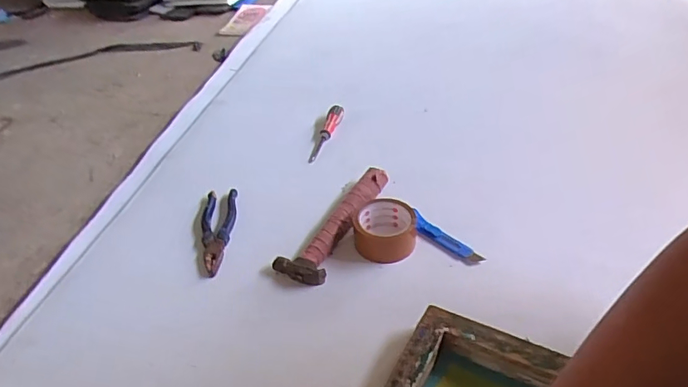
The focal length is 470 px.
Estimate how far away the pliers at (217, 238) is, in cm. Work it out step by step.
Edge pixels: (234, 188), (208, 277)
Real size across the line of sight ≈ 15.2 cm
Size in the image = √((234 − 208)² + (277 − 188)²) = 93 px
Distance from the camera = focal length × real size / size in the image = 470 × 15.2 / 93 = 76.8 cm
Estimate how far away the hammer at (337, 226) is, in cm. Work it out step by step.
Edge pixels: (284, 274), (387, 175)
Real size across the line of sight ≈ 23.2 cm
Size in the image = √((387 − 284)² + (274 − 175)²) = 143 px
Distance from the camera = focal length × real size / size in the image = 470 × 23.2 / 143 = 76.3 cm
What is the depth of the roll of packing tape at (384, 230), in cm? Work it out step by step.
Edge pixels: (384, 198), (384, 263)
Real size across the line of sight ≈ 10.0 cm
Size in the image = 263 − 198 = 65 px
Distance from the camera = focal length × real size / size in the image = 470 × 10.0 / 65 = 72.3 cm
